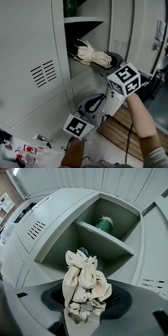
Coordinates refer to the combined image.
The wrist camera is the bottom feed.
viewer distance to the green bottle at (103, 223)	24.5 cm
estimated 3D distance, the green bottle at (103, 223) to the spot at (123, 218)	14.7 cm
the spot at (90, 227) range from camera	19.4 cm
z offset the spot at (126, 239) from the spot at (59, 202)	9.6 cm
